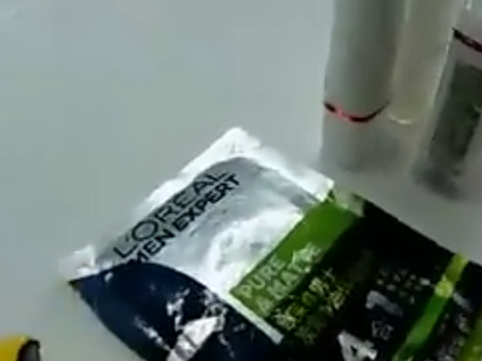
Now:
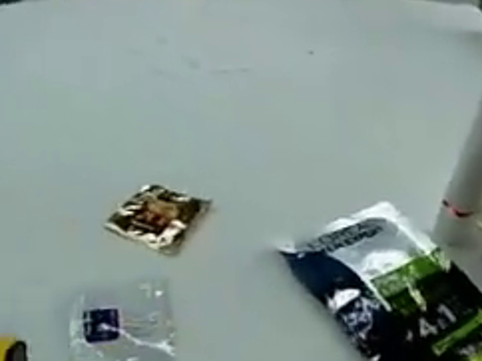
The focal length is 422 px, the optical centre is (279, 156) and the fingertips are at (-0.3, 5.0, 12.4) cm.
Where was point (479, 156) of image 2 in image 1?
[366, 10]
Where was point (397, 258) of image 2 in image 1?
[272, 226]
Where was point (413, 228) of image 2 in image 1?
[287, 161]
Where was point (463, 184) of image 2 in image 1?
[350, 65]
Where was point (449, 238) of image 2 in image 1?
[349, 159]
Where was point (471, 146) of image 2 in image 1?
out of view
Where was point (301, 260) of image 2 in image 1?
[109, 285]
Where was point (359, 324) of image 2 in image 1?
out of view
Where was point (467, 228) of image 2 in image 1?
[375, 133]
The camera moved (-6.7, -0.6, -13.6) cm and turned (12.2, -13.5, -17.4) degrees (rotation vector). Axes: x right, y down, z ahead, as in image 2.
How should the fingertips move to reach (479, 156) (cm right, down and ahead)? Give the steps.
Match in image 1: (366, 10)
Lens distortion: too large to triangulate
Depth ~ 28.5 cm
Right of the camera ~ 14.7 cm
Down from the camera ~ 0.0 cm
From the fingertips = (right, down, depth) - fingertips = (14.7, 0.0, 28.5) - (-0.3, 5.0, 12.4) = (15.0, -5.0, 16.1) cm
Between the fingers? no
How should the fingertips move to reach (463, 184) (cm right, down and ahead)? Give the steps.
Match in image 1: (350, 65)
Lens distortion: too large to triangulate
Depth ~ 30.2 cm
Right of the camera ~ 14.1 cm
Down from the camera ~ 2.1 cm
From the fingertips = (right, down, depth) - fingertips = (14.1, 2.1, 30.2) - (-0.3, 5.0, 12.4) = (14.4, -2.9, 17.8) cm
Between the fingers? no
